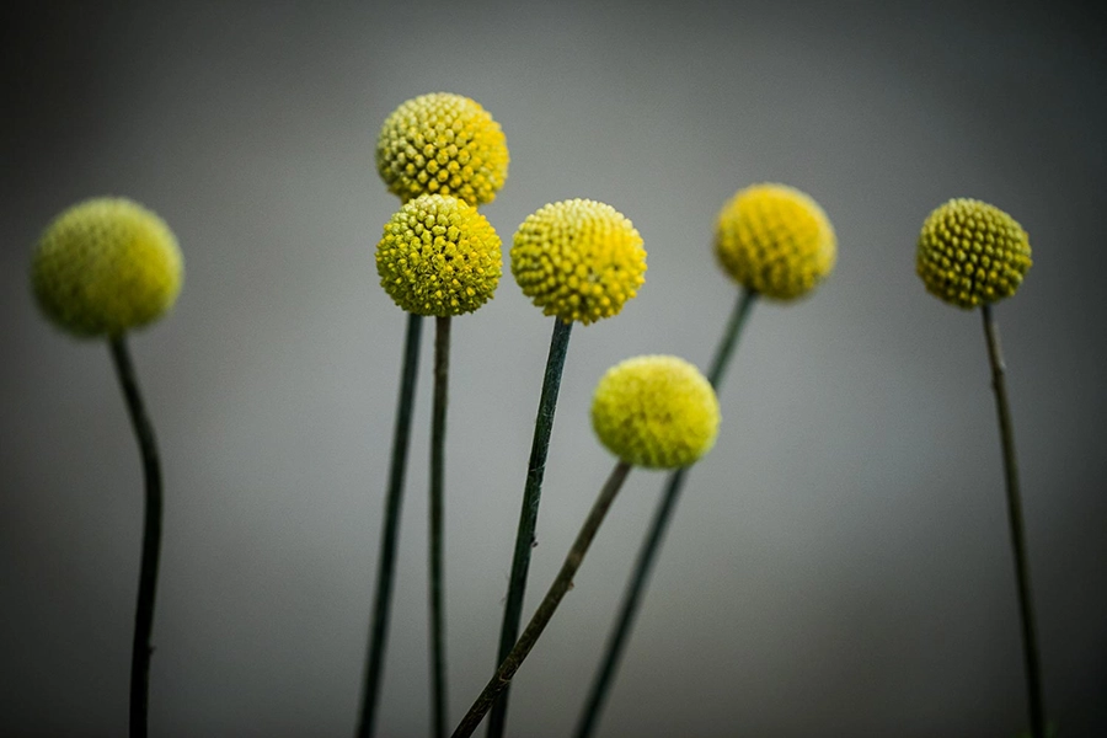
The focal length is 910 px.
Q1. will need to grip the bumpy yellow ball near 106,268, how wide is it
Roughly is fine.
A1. I'd put it at 29 mm.

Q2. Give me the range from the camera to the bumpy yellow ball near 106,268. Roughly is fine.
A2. That's 173 mm.

